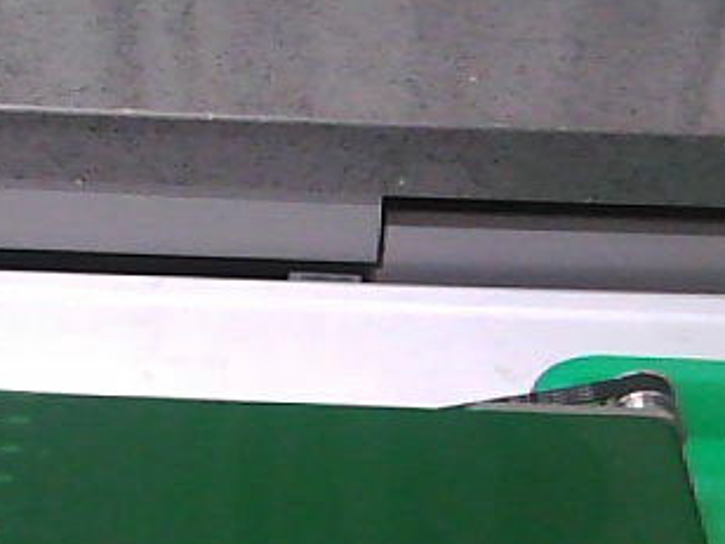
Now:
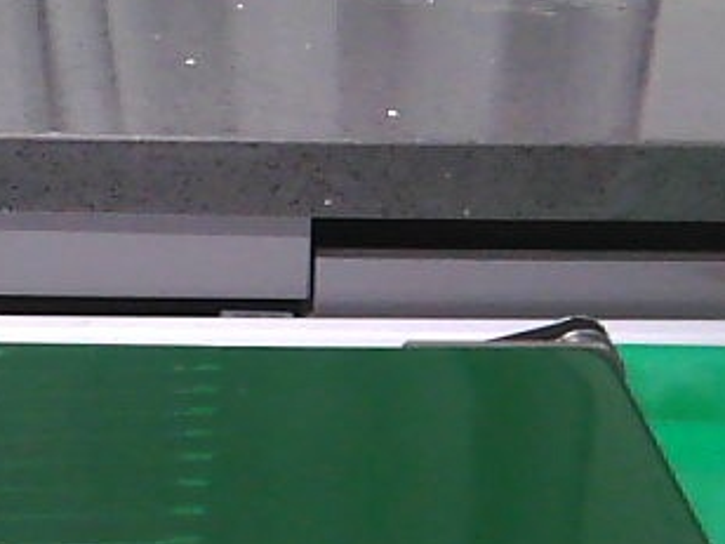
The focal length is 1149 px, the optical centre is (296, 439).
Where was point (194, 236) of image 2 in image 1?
[265, 204]
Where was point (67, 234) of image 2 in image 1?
[140, 199]
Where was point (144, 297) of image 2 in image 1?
[216, 258]
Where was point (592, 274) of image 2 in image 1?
[668, 247]
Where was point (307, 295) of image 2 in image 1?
[376, 259]
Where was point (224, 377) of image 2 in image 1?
[296, 446]
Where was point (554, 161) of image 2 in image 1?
[635, 148]
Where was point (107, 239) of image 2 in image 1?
[179, 204]
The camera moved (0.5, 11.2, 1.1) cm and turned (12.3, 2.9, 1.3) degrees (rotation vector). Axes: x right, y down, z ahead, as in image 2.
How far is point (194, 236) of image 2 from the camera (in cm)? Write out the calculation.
In image 1: (265, 204)
Lens distortion: small
With the camera's turn undone = (265, 204) rotated by (-12.3, -2.9, -1.3) degrees = (205, 455)
Shift in y = 455 - 236 = 219 px
Pixels from centre = 455 - 439 = 16 px
Depth = (focal length * move down - pixels from centre * move ahead) / shift = (1149 * 11.2 - 16 * 1.1) / 219 = (12868.8 - 17.6) / 219 = 12851.2 / 219 = 58.7 cm
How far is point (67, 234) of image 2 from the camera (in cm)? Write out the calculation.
In image 1: (140, 199)
Lens distortion: small
With the camera's turn undone = (140, 199) rotated by (-12.3, -2.9, -1.3) degrees = (81, 452)
Shift in y = 452 - 234 = 218 px
Pixels from centre = 452 - 439 = 13 px
Depth = (focal length * move down - pixels from centre * move ahead) / shift = (1149 * 11.2 - 13 * 1.1) / 218 = (12868.8 - 14.3) / 218 = 12854.5 / 218 = 59.0 cm
